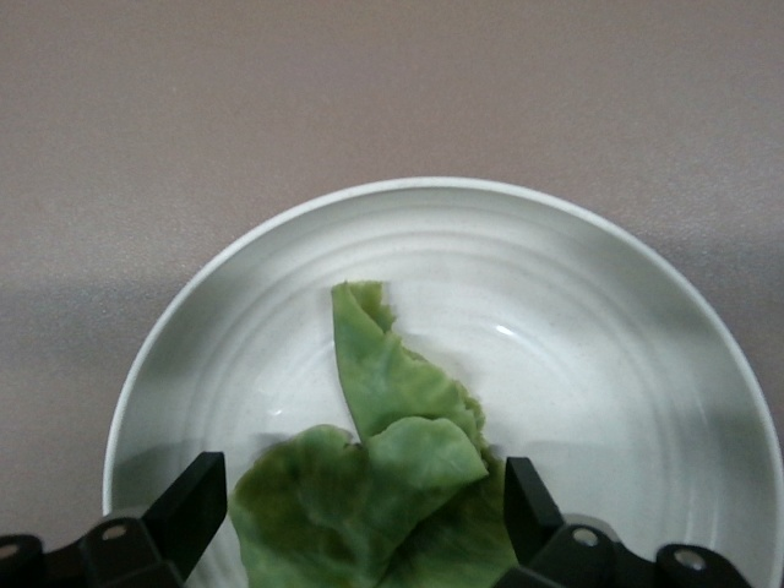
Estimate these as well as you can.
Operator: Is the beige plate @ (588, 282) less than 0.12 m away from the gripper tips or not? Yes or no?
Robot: yes
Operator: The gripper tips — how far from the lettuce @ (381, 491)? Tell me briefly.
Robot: The straight-line distance between the gripper tips and the lettuce @ (381, 491) is 0.9 in.
